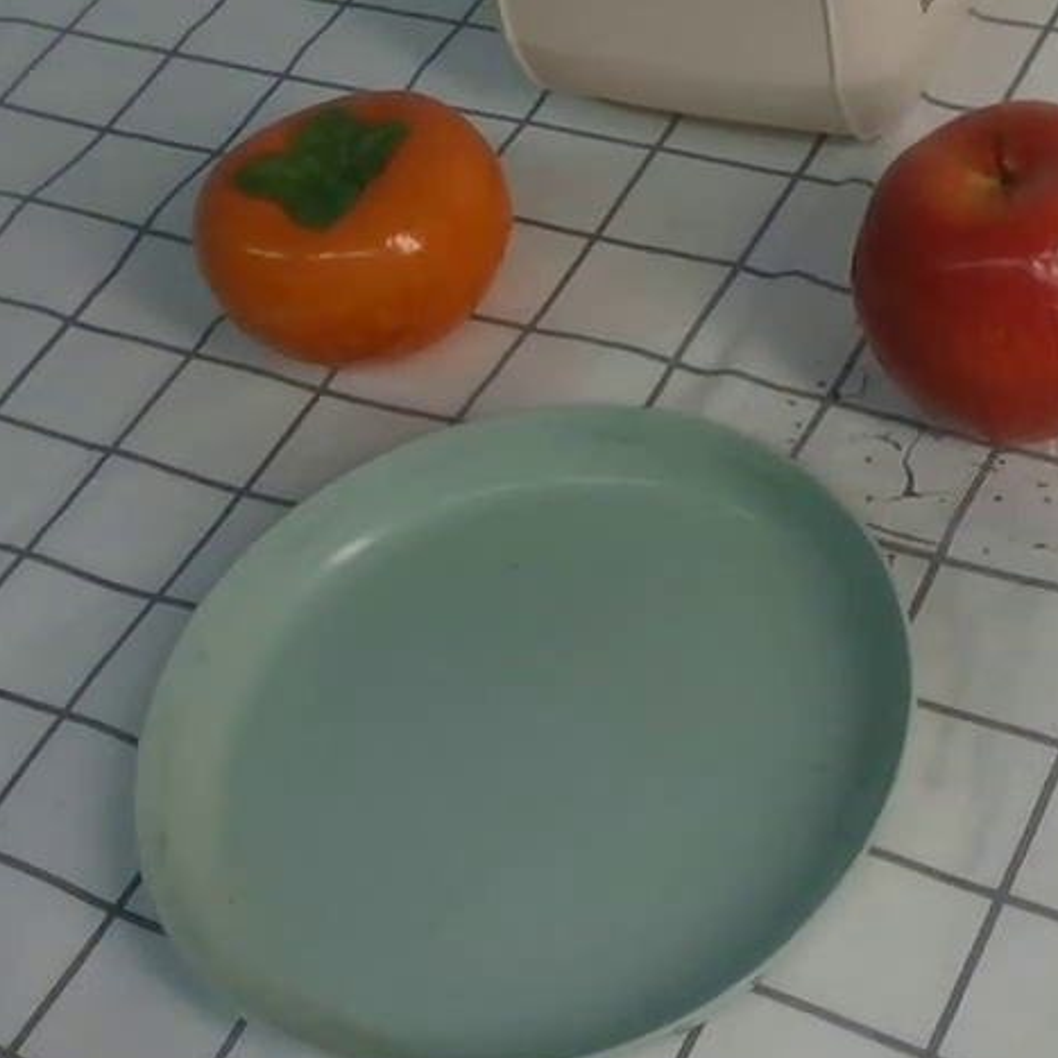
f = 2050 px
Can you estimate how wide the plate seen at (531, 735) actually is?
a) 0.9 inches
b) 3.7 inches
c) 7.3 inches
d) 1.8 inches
c
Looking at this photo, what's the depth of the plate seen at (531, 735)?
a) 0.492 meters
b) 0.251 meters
a
